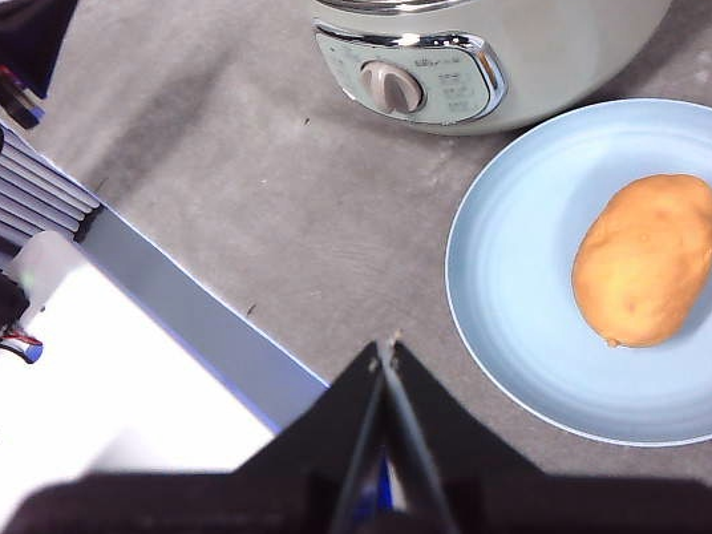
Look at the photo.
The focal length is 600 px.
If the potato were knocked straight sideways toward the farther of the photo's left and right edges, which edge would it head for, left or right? left
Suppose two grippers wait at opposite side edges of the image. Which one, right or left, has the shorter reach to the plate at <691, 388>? right
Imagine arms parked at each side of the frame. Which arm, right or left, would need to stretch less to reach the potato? right
